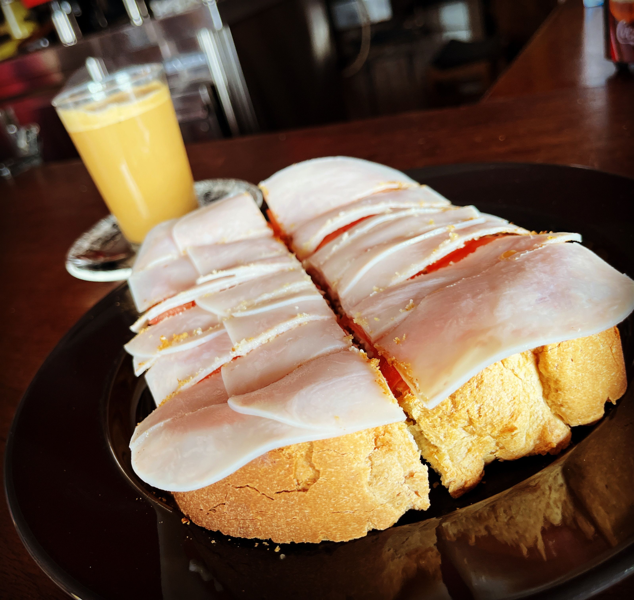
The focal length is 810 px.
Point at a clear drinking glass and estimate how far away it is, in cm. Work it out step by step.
Pixel: (131, 146)
Endpoints: (103, 77), (160, 221)
Apparent size = sqrt((160 - 103)^2 + (221 - 77)^2) = 155 px
Physical size: about 9.3 cm
Depth = focal length * physical size / apparent size = 810 * 9.3 / 155 = 48.6 cm
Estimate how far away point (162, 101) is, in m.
0.487
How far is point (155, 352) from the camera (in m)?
0.319
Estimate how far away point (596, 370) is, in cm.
27.9
